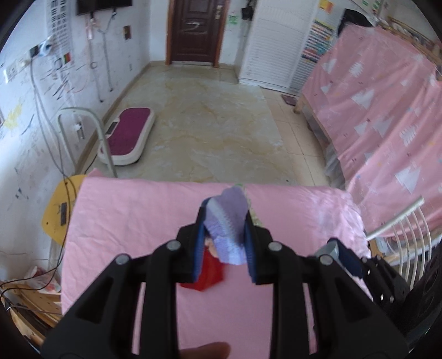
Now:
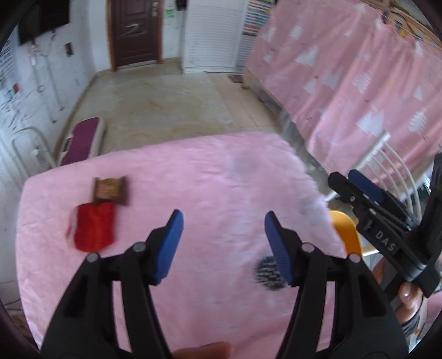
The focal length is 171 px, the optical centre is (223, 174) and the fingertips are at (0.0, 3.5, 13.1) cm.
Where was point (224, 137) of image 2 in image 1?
[317, 192]
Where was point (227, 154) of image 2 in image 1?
[319, 210]
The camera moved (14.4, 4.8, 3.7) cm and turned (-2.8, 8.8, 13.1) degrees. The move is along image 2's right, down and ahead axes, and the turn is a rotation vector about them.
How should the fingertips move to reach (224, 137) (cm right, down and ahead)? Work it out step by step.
In image 1: (317, 192)
Lens distortion: too large to triangulate
Depth by eye ≈ 29.9 cm
Right of the camera = (x − centre x) × depth ÷ focal length = (224 − 223) × 29.9 ÷ 171 = 0.2 cm
Down from the camera = (y − centre y) × depth ÷ focal length = (137 − 174) × 29.9 ÷ 171 = -6.5 cm
Offset = (right, down, depth) − fingertips = (0.2, -6.5, 29.9) − (0.0, 3.5, 13.1) = (0.2, -10.0, 16.8) cm
Between the fingers? no
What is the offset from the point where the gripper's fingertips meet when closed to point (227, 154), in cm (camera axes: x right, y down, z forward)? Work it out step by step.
In image 1: (319, 210)
Lens distortion: too large to triangulate
Depth by eye ≈ 27.9 cm
Right of the camera = (x − centre x) × depth ÷ focal length = (227 − 223) × 27.9 ÷ 171 = 0.7 cm
Down from the camera = (y − centre y) × depth ÷ focal length = (154 − 174) × 27.9 ÷ 171 = -3.3 cm
Offset = (right, down, depth) − fingertips = (0.7, -3.3, 27.9) − (0.0, 3.5, 13.1) = (0.7, -6.8, 14.8) cm
Between the fingers? no
